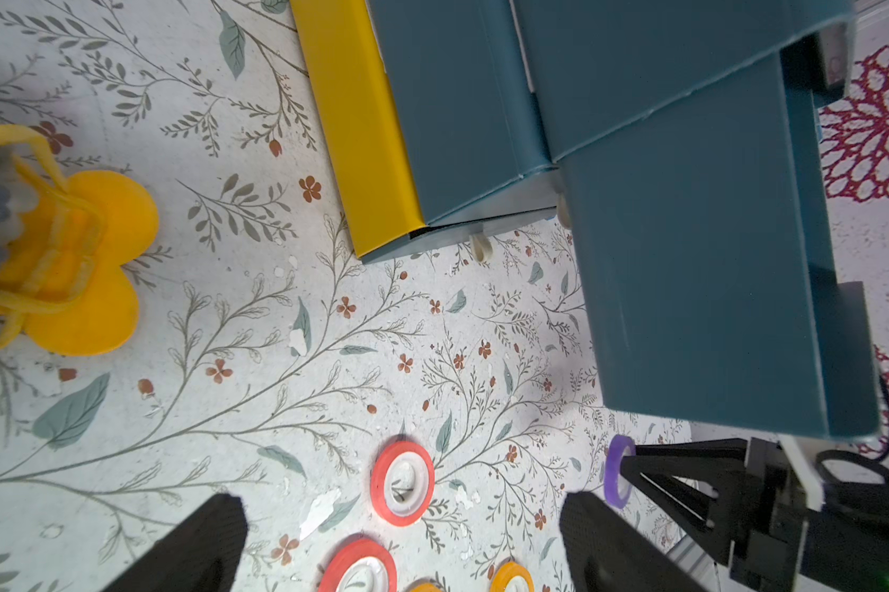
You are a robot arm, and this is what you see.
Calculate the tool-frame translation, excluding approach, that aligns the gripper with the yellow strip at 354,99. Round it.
3 centimetres left and 10 centimetres up
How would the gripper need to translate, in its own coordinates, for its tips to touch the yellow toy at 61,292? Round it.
15 centimetres left, 3 centimetres up and 8 centimetres forward
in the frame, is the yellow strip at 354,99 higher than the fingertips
yes
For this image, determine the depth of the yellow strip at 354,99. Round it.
21 centimetres
